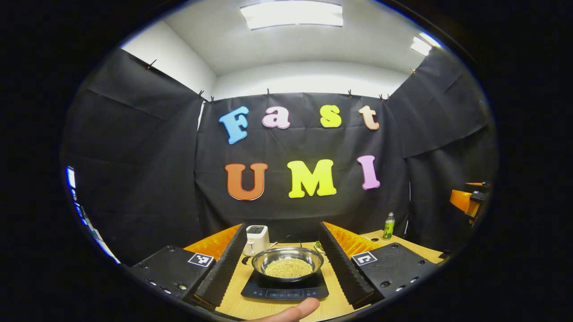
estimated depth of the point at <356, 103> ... 113.3 cm.
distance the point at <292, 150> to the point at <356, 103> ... 82.7 cm.
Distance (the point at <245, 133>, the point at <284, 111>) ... 38.9 cm.
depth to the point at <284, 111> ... 112.5 cm.
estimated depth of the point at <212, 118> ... 109.1 cm.
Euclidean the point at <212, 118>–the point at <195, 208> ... 85.5 cm.
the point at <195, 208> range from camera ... 82.5 cm.
